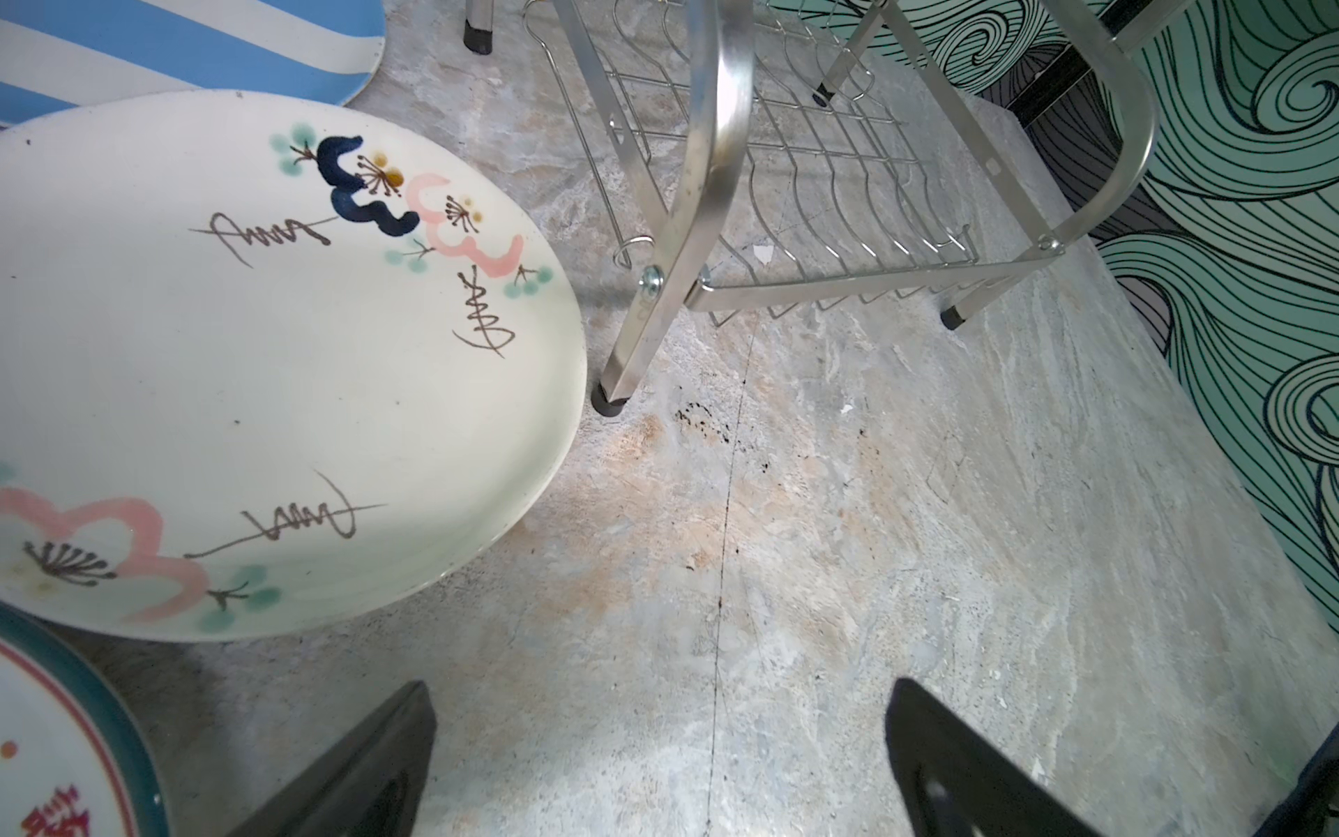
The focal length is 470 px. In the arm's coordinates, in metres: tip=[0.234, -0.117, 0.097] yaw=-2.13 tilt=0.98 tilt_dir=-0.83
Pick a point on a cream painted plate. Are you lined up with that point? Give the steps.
Cream painted plate: pixel (295, 344)
Spot straight below the gripper: (560, 693)
Gap right in the picture ≈ -0.111 m
Gap up in the picture ≈ 0.109 m
Picture right, in the arm's axes = (cos(yaw), sin(yaw)) = (cos(-2.13), sin(-2.13)) = (-0.531, -0.848)
Picture up, in the arm's axes = (-sin(yaw), cos(yaw)) = (0.848, -0.531)
Move = gap right × picture right + gap up × picture up = -0.111 × (-0.531, -0.848) + 0.109 × (0.848, -0.531) = (0.151, 0.036) m
New position = tip + move = (0.234, -0.117) + (0.151, 0.036) = (0.385, -0.081) m
Distance to move = √(0.151² + 0.036²) = 0.155 m
Lined up (within 0.02 m)? 0.155 ≥ 0.02, so no
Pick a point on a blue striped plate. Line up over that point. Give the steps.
Blue striped plate: pixel (290, 30)
Spot straight below the gripper: (560, 693)
Gap right in the picture ≈ -0.158 m
Gap up in the picture ≈ 0.268 m
Picture right, in the arm's axes = (cos(yaw), sin(yaw)) = (cos(-2.13), sin(-2.13)) = (-0.531, -0.848)
Picture up, in the arm's axes = (-sin(yaw), cos(yaw)) = (0.848, -0.531)
Move = gap right × picture right + gap up × picture up = -0.158 × (-0.531, -0.848) + 0.268 × (0.848, -0.531) = (0.311, -0.008) m
New position = tip + move = (0.234, -0.117) + (0.311, -0.008) = (0.545, -0.125) m
Distance to move = √(0.311² + (-0.008)²) = 0.311 m
Lined up before the move (within 0.02 m)? 0.311 ≥ 0.02, so no
